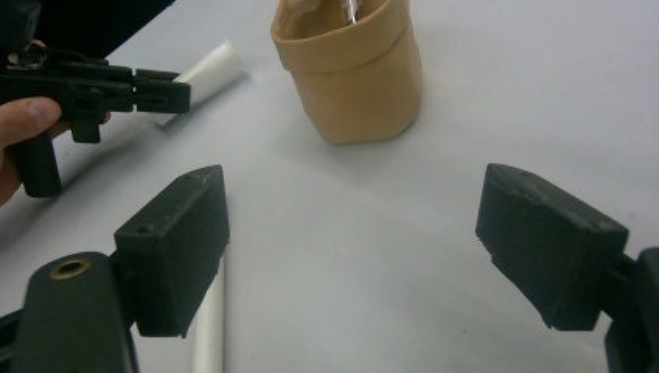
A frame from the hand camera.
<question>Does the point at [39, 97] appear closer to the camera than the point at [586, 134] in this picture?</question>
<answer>No</answer>
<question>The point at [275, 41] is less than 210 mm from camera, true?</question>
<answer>Yes</answer>
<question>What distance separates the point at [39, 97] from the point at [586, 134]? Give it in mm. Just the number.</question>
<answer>322</answer>
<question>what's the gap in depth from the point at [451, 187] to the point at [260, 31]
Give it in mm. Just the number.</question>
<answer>173</answer>
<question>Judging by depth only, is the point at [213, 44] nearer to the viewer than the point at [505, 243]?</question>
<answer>No</answer>
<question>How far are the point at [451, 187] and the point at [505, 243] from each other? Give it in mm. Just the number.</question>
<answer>85</answer>
